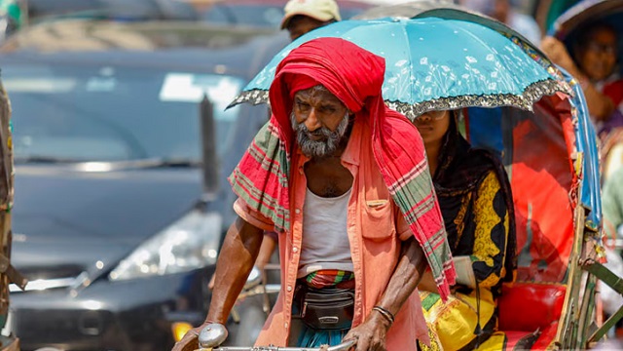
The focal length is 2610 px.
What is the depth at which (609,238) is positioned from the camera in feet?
42.8

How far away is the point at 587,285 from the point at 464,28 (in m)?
1.18

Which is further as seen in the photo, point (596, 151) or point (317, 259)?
point (596, 151)

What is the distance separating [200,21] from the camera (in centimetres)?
2505

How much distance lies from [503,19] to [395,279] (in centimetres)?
1418

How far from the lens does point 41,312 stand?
12953 mm

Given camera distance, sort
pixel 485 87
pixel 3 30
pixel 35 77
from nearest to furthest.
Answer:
pixel 485 87
pixel 35 77
pixel 3 30

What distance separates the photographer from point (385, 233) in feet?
26.2

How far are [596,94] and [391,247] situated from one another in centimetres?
816

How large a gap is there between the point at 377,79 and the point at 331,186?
0.53 metres

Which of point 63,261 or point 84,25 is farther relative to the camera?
point 84,25

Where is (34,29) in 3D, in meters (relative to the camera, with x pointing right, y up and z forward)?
(-1.91, 1.01, 18.05)

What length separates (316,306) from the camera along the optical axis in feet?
27.1

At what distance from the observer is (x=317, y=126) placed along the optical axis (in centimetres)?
784

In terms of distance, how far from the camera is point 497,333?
10.7 metres

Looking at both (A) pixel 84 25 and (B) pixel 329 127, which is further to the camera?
(A) pixel 84 25

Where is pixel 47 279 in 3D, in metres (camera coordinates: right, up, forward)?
(-1.34, -0.52, 13.20)

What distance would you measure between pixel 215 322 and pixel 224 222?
5.59 metres

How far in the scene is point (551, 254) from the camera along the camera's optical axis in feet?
37.9

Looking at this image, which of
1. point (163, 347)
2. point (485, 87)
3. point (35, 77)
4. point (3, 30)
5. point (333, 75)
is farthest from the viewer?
point (3, 30)

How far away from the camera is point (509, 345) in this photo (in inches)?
409

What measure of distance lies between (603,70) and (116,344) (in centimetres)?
467

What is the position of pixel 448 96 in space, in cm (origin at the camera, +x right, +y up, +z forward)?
(51, 30, 977)
